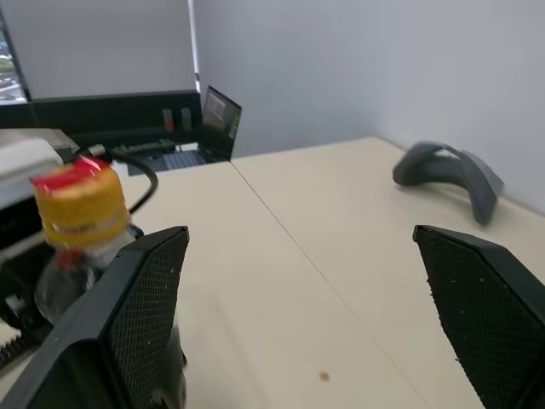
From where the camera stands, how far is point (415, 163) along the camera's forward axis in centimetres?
58.7

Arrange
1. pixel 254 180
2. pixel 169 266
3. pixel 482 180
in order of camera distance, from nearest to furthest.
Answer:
pixel 169 266 → pixel 482 180 → pixel 254 180

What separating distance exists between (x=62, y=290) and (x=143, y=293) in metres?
0.089

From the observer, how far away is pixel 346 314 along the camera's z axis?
0.370 m

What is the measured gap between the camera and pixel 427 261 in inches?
3.77

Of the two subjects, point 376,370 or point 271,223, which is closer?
point 376,370

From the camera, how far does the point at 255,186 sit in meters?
0.645

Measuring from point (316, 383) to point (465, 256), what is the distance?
0.879ft

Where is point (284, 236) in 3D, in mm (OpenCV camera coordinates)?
(29, 45, 500)

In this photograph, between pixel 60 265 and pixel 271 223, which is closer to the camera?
pixel 60 265

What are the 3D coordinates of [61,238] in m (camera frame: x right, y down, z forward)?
(-0.073, 0.011, 0.121)

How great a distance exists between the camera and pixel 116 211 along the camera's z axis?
12.5 cm

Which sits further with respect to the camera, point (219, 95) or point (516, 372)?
point (219, 95)

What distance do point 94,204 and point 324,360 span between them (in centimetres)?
27.7

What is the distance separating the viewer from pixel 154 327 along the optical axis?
0.074 m

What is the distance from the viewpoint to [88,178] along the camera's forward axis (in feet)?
0.393

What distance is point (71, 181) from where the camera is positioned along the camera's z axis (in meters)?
0.117

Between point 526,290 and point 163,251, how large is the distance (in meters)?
0.078

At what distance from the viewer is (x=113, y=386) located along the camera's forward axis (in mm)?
60

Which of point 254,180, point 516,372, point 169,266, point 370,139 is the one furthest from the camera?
point 370,139

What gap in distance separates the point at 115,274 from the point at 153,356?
0.021 m

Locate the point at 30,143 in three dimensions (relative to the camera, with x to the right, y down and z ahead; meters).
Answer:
(-0.102, -0.028, 0.146)

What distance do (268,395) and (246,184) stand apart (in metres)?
0.415
